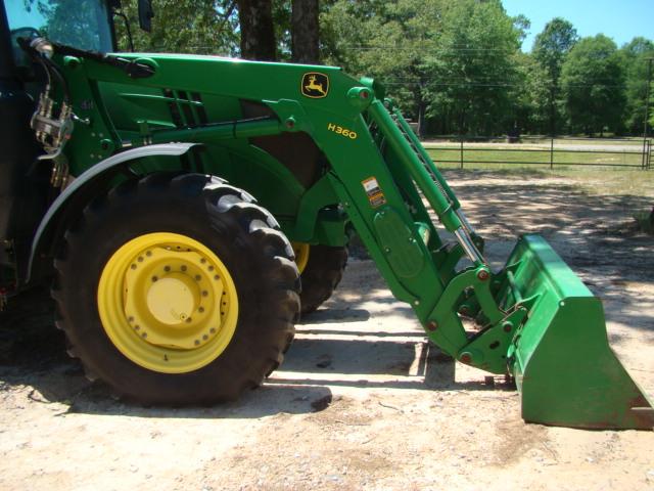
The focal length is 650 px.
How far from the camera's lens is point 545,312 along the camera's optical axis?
11.0 ft

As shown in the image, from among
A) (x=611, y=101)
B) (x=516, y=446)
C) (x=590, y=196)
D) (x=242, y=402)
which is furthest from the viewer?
(x=611, y=101)

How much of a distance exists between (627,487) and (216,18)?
1448 cm

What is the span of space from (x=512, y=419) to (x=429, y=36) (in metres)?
60.0

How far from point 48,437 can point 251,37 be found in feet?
22.2

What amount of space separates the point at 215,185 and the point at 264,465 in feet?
4.67

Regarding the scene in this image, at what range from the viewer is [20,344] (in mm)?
4582

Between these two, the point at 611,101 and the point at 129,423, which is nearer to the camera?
the point at 129,423

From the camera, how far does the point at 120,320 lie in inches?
141

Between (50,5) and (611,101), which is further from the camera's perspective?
(611,101)

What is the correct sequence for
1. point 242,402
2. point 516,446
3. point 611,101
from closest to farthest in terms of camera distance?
point 516,446, point 242,402, point 611,101

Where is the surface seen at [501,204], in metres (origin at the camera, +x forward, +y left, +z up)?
(11.99, -3.22, 0.77)

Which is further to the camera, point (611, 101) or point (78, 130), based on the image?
point (611, 101)

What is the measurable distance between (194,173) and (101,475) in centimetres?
159

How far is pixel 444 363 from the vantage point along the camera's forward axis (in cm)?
415

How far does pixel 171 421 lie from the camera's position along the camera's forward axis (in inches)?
133

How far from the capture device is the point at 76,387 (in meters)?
3.86

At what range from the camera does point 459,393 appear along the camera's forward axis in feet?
12.0

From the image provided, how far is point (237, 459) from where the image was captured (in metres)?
2.97

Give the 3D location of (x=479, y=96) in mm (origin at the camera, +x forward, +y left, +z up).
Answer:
(53031, -12488, 12154)

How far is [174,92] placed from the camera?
3.94 m

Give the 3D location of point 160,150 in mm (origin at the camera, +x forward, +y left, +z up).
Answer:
(3422, 876, 499)

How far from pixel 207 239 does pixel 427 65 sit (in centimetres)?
5324
